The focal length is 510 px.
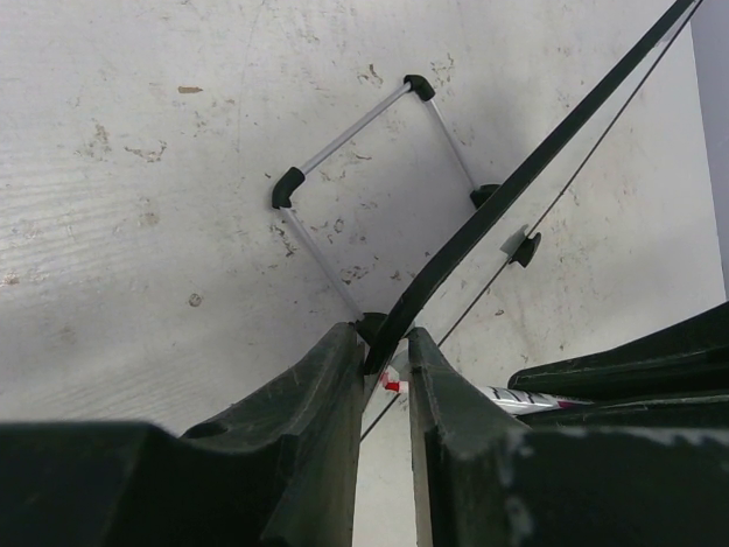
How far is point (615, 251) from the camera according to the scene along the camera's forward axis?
0.523 m

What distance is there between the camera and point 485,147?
0.407 m

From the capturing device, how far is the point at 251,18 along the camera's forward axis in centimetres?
29.1

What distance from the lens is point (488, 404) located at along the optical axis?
0.085 meters

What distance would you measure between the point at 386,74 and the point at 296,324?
182mm

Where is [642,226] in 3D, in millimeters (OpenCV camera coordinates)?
(322, -54, 561)

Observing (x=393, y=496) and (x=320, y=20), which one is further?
(x=393, y=496)

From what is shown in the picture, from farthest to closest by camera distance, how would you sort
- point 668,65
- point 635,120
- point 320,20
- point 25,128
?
point 668,65 > point 635,120 > point 320,20 > point 25,128

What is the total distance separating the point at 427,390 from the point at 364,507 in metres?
0.267

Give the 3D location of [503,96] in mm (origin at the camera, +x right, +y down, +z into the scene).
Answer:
(118, -150, 420)

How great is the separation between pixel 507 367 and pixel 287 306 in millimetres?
209

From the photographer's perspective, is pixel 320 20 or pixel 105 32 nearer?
pixel 105 32

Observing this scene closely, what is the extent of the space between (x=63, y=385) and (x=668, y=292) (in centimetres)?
63.0

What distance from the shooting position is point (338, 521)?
9.7 cm

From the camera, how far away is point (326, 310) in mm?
314

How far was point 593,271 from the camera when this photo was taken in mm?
497

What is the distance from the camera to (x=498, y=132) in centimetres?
41.6

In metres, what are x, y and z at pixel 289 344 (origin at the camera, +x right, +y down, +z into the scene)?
(-0.043, 0.042, 0.298)

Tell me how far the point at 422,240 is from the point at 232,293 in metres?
0.145

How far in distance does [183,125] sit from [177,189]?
1.33 inches

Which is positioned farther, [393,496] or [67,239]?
[393,496]

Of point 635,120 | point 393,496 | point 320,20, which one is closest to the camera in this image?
point 320,20

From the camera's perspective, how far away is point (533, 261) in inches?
17.23
